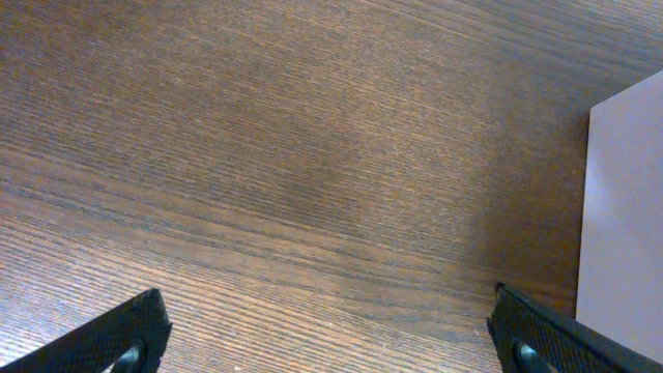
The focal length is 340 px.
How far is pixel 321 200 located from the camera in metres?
0.171

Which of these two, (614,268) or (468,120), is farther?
(468,120)

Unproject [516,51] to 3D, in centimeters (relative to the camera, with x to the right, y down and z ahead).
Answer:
(11.1, -8.2, 20.2)

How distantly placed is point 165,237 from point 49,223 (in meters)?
0.055

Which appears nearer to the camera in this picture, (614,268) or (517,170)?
(614,268)

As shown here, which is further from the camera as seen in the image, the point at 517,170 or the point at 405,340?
the point at 517,170

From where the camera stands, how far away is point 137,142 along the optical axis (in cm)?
17.0

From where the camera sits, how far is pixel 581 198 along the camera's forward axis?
0.600 feet

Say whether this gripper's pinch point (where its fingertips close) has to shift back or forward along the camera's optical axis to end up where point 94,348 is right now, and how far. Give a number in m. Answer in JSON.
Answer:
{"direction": "back", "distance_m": 0.028}

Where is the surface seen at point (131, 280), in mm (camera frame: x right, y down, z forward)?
(-94, 43, 156)

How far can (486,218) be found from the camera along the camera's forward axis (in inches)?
6.94

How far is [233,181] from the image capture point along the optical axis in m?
0.170

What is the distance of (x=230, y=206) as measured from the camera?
16.7 cm

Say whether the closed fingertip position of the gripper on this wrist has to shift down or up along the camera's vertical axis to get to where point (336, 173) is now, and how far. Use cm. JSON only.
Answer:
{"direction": "up", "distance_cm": 4.1}

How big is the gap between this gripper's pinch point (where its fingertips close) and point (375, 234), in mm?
78

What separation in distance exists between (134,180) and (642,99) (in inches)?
9.95

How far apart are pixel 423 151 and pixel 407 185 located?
2.1 cm

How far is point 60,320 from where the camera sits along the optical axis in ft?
0.491

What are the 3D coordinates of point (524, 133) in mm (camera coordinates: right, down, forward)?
(109, -31, 189)

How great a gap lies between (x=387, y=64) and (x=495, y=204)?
98 millimetres

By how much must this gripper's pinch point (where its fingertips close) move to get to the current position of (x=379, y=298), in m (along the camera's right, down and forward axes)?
(0.024, 0.020, 0.068)

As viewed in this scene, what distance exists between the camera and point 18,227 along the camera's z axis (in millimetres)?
157

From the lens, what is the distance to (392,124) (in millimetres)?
184

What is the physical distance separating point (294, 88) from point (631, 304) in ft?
0.605

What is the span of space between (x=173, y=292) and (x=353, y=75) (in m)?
0.145
